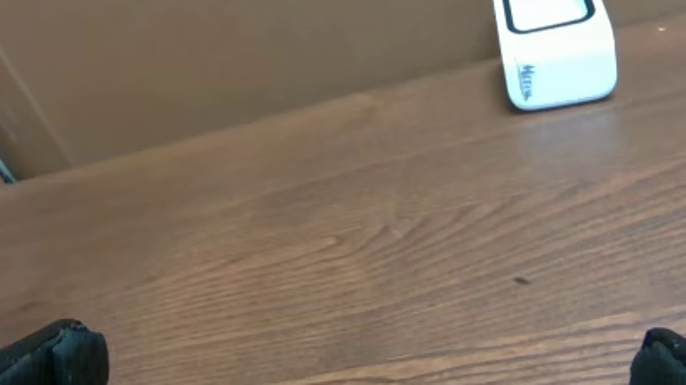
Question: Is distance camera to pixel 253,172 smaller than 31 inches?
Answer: Yes.

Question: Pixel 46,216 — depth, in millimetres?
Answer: 606 millimetres.

